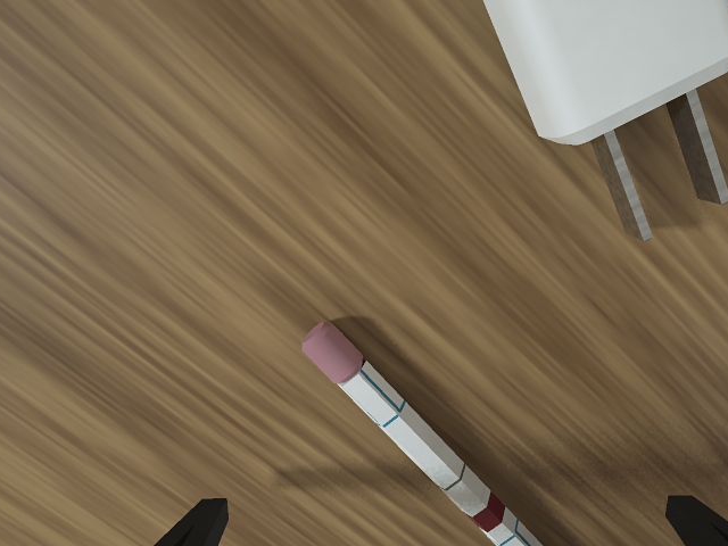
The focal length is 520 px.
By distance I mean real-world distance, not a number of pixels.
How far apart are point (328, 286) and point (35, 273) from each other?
0.050 meters

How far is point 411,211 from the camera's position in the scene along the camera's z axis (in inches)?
3.52

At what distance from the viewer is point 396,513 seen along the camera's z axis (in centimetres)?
10.6

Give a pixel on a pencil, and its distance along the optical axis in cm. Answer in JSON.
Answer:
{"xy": [413, 435], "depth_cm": 9.4}

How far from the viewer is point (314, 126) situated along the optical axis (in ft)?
0.283

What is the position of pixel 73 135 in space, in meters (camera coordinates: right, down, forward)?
(-0.047, -0.022, 0.088)

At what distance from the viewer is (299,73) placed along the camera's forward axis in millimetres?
84

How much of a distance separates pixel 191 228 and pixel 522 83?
0.059 meters

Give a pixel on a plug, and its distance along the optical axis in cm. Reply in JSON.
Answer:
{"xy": [621, 79], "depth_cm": 6.8}

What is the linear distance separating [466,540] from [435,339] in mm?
46

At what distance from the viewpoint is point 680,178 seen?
86 mm

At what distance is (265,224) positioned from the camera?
9.1cm

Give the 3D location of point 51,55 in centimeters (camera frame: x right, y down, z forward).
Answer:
(-4.8, -3.4, 8.5)

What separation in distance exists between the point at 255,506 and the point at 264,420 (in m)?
0.020

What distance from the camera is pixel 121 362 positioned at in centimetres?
9.9

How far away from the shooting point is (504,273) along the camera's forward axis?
0.092 m
